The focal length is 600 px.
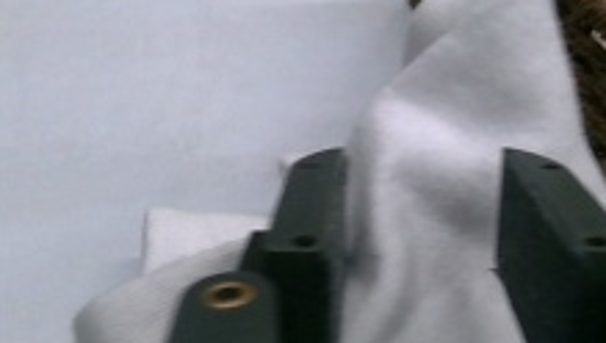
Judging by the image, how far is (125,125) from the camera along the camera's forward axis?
0.23 m

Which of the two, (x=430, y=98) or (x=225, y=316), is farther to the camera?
(x=430, y=98)

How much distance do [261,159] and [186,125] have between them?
0.110 ft

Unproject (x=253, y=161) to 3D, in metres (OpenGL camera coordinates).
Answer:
(-0.018, 0.004, -0.225)

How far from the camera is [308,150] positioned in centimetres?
23.1

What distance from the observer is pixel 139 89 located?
24.9 cm

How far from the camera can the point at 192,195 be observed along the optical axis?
0.699 feet

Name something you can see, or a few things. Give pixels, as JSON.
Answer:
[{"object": "white cloth", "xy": [441, 153]}]

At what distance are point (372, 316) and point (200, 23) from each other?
20.1cm

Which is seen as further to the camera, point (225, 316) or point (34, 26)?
point (34, 26)

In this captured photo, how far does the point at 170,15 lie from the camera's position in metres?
0.28

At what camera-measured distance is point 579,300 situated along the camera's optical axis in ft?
0.24

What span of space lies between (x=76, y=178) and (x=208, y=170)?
45mm

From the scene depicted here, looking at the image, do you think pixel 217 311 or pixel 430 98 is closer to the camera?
pixel 217 311

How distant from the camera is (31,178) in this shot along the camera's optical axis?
215mm

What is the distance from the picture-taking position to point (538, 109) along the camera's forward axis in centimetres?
14.8

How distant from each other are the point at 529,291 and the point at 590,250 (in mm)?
17

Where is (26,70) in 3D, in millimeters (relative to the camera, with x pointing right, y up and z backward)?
(-110, 41, -253)
